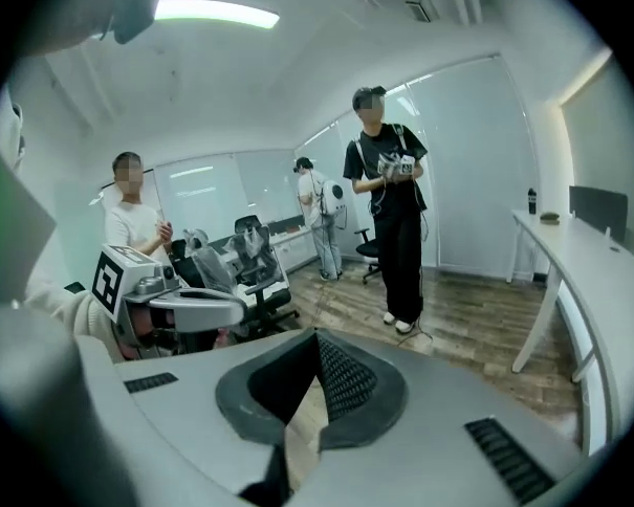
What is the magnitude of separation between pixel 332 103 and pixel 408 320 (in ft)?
9.863

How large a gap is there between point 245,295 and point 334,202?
54.78 inches

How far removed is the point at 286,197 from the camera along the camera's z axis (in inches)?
113.09

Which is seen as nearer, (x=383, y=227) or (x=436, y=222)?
(x=383, y=227)

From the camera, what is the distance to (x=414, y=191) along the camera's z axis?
869 mm

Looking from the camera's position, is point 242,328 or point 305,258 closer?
point 242,328

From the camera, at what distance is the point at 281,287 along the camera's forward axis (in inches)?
53.47

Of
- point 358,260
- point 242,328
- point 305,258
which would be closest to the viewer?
point 242,328

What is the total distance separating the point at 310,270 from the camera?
282.6 centimetres

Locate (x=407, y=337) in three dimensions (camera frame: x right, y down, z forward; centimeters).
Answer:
(67.8, 63.8, 103.2)

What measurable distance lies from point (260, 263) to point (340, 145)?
2125 mm

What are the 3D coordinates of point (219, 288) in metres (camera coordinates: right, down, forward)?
(-0.681, 0.247, 1.004)

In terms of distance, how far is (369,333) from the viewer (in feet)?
3.911

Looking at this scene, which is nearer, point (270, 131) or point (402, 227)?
point (402, 227)

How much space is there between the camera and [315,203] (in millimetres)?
1942

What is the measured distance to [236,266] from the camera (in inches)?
74.73

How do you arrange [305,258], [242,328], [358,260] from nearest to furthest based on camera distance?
[242,328]
[358,260]
[305,258]

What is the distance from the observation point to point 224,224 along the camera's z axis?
2233 millimetres

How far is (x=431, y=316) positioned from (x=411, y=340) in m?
0.323

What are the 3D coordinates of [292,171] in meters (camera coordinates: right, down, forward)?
(-0.472, -1.612, 2.899)

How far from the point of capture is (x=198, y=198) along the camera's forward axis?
76.69 inches

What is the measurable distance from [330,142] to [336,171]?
48.8 cm

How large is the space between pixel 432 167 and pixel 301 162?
159.5 centimetres
